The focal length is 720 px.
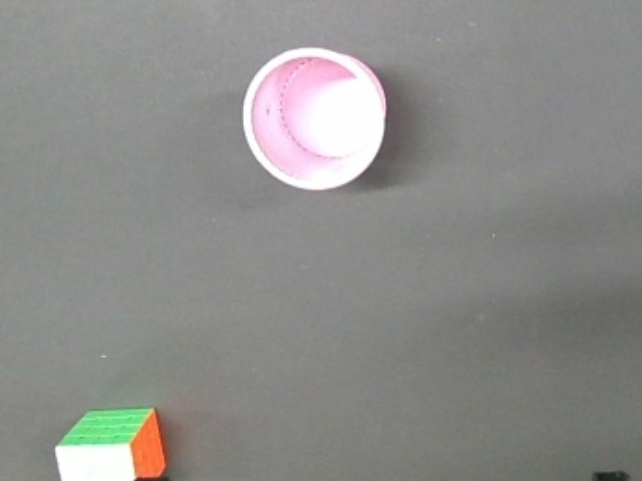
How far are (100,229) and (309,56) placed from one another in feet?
0.83

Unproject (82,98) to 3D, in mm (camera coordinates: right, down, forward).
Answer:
(-181, -109, 584)

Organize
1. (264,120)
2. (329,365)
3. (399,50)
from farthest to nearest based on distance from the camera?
(329,365) → (399,50) → (264,120)

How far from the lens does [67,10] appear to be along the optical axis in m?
0.57

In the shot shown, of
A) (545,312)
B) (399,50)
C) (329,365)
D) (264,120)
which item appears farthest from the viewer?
(329,365)

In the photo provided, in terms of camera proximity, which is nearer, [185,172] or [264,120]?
[264,120]

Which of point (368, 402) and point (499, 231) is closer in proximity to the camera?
point (499, 231)

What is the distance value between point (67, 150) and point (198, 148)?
0.340 ft

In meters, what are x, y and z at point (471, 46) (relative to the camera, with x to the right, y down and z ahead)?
(0.113, -0.146, 0.529)

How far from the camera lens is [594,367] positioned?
581 mm

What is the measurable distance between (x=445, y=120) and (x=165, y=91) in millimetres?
216

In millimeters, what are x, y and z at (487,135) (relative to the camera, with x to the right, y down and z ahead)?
(130, -82, 545)

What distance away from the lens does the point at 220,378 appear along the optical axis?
63.2 centimetres

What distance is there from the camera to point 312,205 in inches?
22.83

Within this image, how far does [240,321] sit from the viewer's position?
0.61 metres

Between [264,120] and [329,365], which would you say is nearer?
[264,120]

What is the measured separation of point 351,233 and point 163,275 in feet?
0.53

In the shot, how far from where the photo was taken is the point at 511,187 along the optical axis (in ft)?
1.81

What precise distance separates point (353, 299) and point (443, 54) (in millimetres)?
210

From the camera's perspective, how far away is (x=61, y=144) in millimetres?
596

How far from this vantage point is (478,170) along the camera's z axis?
0.55 m

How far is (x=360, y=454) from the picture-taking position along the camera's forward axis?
2.078ft

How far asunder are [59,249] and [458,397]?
35.3 cm
